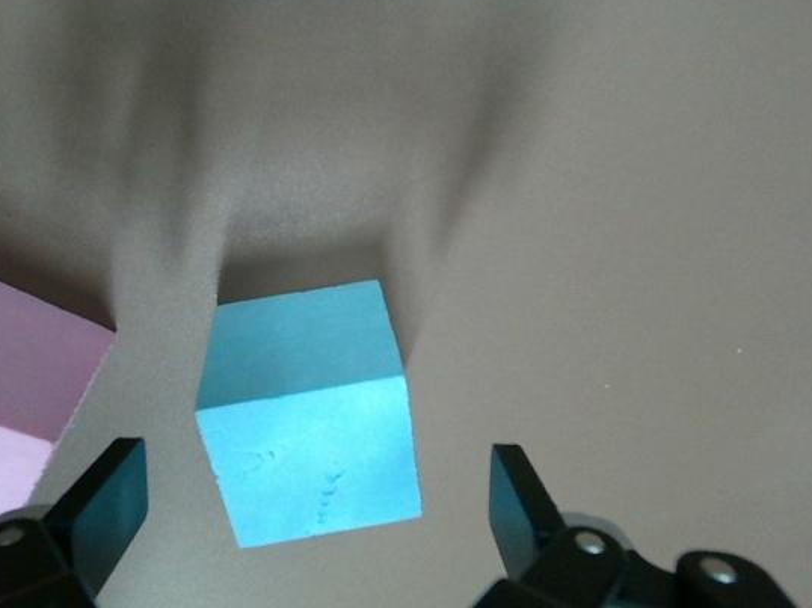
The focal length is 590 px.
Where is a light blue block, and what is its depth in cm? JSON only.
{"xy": [302, 397], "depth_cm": 16.5}
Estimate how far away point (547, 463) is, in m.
0.266
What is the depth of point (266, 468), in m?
0.174
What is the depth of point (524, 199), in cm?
20.9
